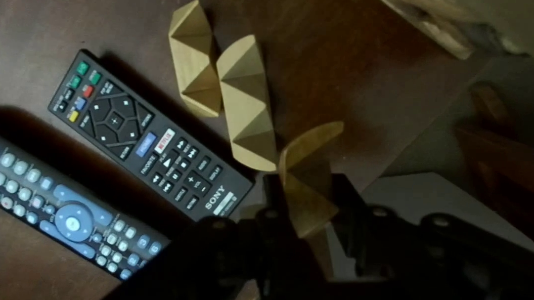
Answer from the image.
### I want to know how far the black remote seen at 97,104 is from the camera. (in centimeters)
The depth is 21.4 centimeters.

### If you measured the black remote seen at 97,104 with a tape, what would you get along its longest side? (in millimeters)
I make the black remote seen at 97,104 about 127 millimeters.

